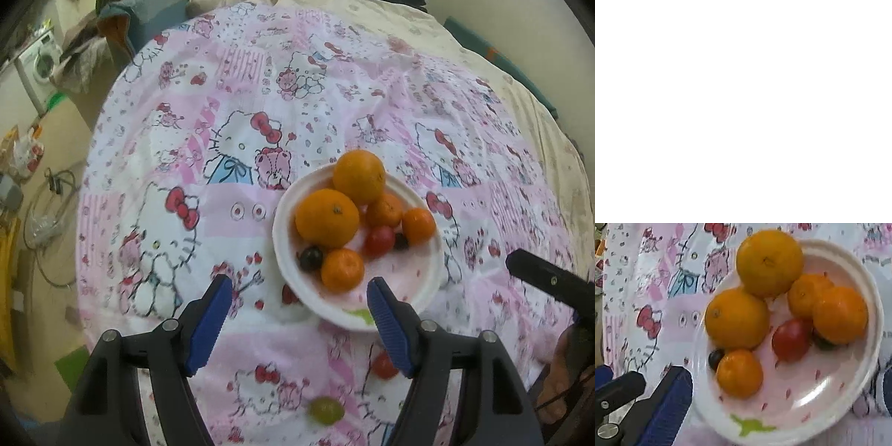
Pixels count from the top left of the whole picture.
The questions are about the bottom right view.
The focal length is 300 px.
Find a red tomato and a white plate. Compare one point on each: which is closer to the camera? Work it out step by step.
Red tomato: pixel (792, 339), depth: about 24.7 cm
White plate: pixel (870, 351), depth: about 20.8 cm
Compare the depths: 20.8 < 24.7
Closer to the camera: white plate
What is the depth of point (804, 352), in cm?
25.4
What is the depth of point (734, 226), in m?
0.365
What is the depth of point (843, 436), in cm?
20.6
